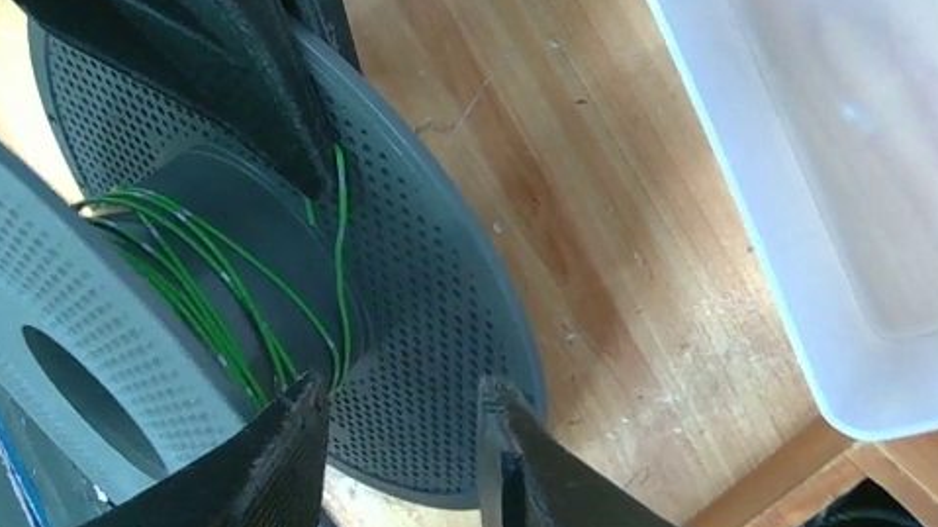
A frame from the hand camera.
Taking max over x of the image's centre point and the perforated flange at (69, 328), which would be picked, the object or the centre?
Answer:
The centre
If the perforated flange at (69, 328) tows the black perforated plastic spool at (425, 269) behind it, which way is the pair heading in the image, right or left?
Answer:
Left
